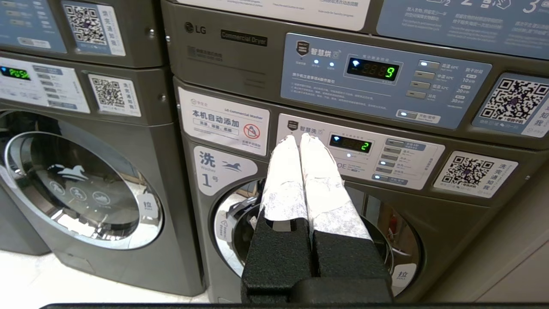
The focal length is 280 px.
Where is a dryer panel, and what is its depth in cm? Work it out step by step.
Location: (373, 71)
Opposite edges: (348, 119), (362, 33)
Span in pixels = √((362 − 348)² + (119 − 33)²) = 87 px
True span ≈ 13.1 cm
Depth = focal length × true span / span in pixels = 280 × 13.1 / 87 = 42.2 cm
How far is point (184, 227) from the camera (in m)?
0.87
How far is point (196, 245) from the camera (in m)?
0.95
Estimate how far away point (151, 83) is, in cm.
57.0
